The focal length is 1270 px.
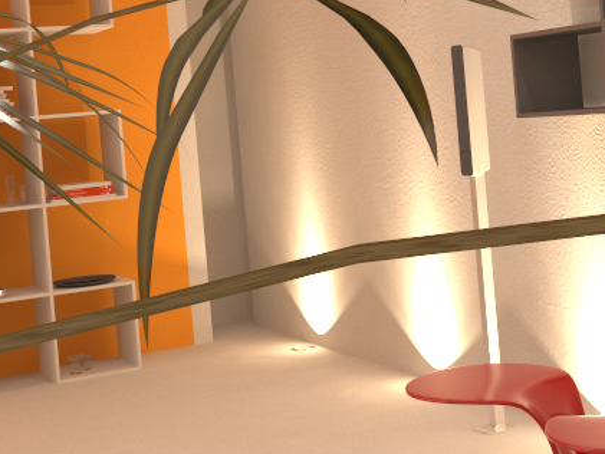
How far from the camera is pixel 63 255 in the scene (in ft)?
20.7

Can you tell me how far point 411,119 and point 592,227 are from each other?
15.9 ft

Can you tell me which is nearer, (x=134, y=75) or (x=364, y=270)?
(x=364, y=270)

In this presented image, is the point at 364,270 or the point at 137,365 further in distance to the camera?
the point at 137,365

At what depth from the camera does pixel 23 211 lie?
245 inches

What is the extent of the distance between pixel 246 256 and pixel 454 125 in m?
2.61

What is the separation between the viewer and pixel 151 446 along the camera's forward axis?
4.65 meters

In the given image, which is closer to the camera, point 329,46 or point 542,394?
point 542,394

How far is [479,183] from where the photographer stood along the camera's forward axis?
431cm

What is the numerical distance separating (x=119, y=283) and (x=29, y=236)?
1.74 feet

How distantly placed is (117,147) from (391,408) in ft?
6.55

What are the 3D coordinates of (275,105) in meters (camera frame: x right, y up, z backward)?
(-0.14, 0.61, -6.44)

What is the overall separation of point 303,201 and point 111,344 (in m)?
1.18

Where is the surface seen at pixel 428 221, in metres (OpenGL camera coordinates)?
(0.51, 0.02, -5.11)

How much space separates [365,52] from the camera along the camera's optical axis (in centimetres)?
544

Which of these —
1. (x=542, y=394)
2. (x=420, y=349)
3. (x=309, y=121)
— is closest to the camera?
(x=542, y=394)

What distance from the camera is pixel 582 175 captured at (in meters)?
4.12

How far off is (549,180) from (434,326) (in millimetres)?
1083

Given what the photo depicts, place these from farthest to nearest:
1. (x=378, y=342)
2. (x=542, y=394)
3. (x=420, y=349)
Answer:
(x=378, y=342) → (x=420, y=349) → (x=542, y=394)

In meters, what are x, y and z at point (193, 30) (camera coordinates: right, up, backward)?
(-0.11, 0.20, -1.31)

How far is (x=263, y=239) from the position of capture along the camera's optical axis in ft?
22.3

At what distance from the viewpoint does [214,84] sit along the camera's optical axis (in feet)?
23.3

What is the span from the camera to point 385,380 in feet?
17.5
